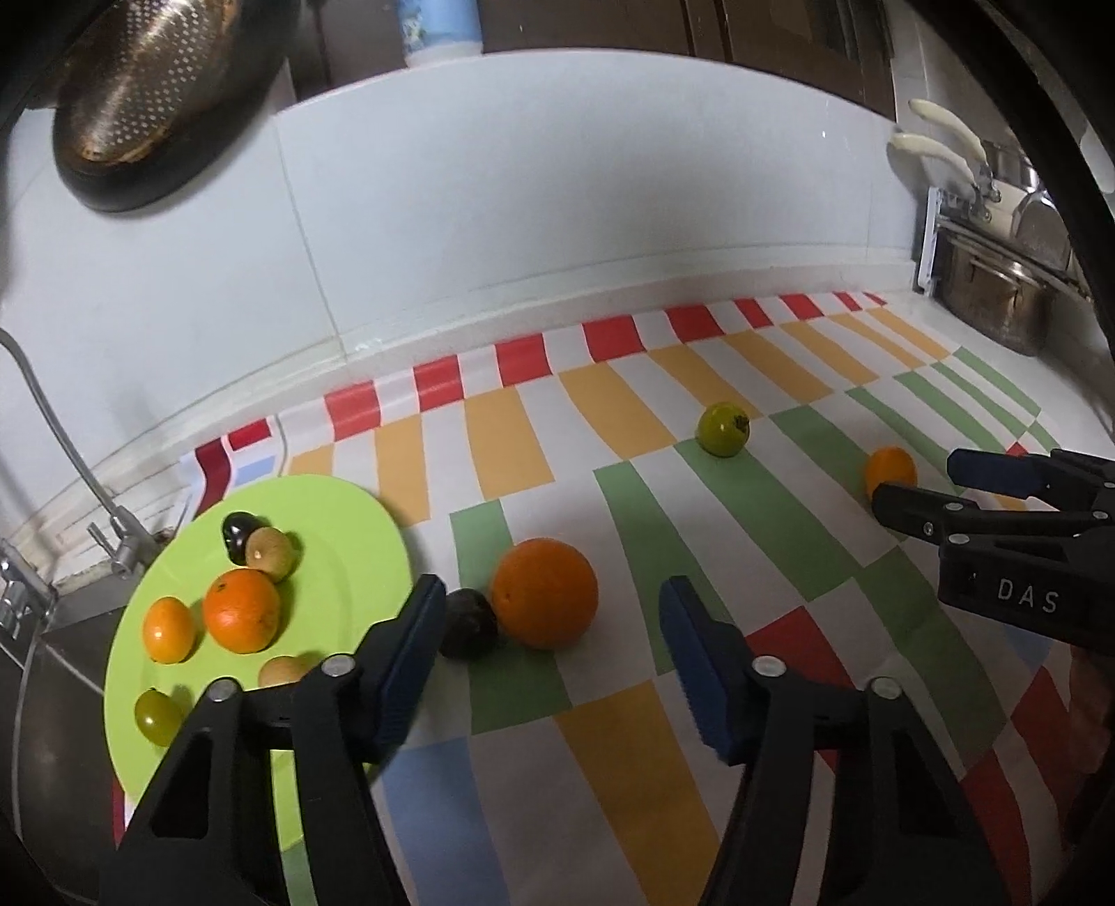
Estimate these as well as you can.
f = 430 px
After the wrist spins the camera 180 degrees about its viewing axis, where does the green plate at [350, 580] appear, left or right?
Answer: right
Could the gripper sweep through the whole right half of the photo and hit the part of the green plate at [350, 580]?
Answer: no
